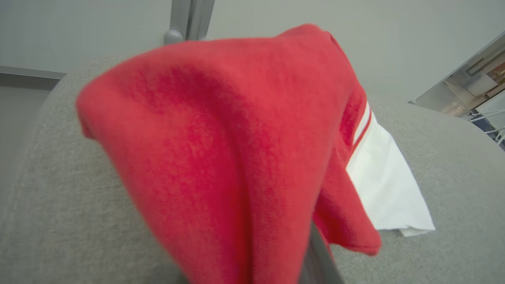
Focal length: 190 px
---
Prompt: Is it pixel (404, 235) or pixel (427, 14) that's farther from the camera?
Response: Pixel (427, 14)

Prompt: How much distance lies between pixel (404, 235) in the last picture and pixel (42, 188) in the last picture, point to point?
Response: About 0.251 m

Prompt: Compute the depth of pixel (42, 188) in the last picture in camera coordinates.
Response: About 0.106 m

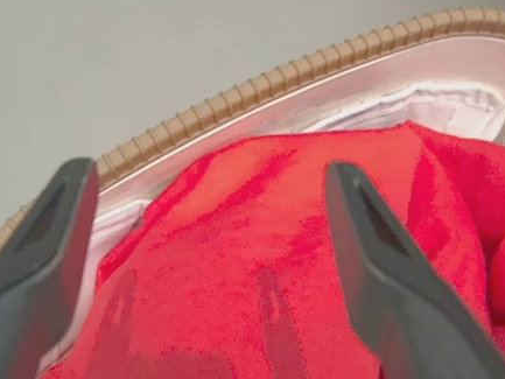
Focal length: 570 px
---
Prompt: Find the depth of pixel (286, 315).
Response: About 0.192 m

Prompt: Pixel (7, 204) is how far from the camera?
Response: About 0.349 m

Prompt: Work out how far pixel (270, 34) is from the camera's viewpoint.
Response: About 0.408 m

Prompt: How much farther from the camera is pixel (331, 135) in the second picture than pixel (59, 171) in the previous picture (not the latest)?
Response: 0.135 m

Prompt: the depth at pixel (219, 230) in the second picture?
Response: About 0.209 m

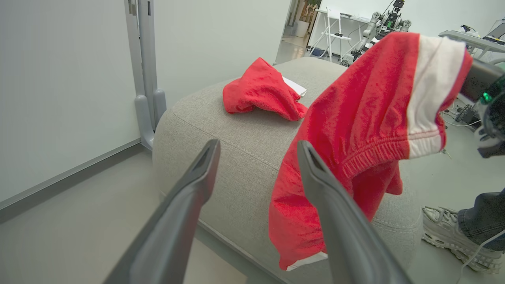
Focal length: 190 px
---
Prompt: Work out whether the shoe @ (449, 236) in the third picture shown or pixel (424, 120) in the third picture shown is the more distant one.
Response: The shoe @ (449, 236) in the third picture shown

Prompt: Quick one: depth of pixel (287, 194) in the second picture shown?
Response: About 0.219 m

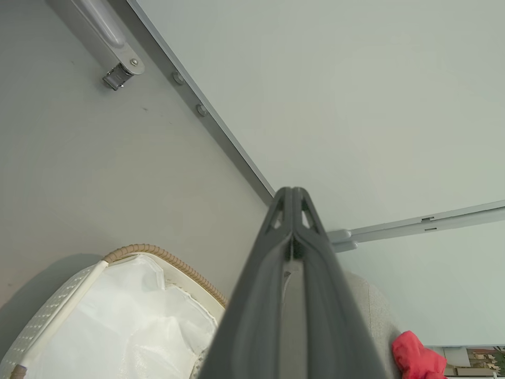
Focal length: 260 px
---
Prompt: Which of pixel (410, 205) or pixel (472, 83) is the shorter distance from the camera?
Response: Pixel (472, 83)

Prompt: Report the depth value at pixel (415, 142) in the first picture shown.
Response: About 0.262 m

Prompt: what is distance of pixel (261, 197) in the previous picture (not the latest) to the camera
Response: About 0.313 m

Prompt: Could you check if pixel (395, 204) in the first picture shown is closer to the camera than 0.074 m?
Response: No

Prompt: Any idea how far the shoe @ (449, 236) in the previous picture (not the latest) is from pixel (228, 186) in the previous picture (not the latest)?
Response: About 0.813 m

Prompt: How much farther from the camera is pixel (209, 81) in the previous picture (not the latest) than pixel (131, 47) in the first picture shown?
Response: 0.448 m

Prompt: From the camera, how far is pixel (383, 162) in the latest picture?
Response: About 0.631 m

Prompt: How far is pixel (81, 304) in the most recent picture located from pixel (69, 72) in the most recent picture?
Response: About 0.406 m

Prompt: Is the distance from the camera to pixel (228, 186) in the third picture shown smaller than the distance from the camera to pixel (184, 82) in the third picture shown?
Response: Yes

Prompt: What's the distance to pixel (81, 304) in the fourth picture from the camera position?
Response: About 0.373 m

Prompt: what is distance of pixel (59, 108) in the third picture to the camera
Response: About 0.433 m

